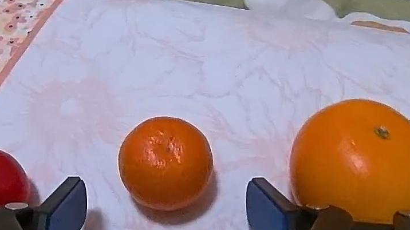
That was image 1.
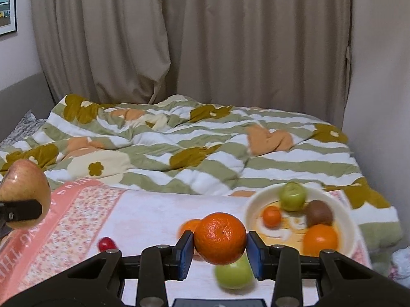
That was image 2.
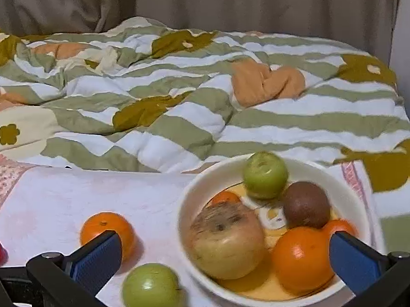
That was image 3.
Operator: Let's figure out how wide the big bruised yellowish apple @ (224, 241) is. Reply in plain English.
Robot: I'd put it at 2.7 in.
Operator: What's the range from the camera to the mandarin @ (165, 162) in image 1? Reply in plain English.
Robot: I'd estimate 6.2 in.
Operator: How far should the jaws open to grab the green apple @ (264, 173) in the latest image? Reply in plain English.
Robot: My estimate is 2.0 in.
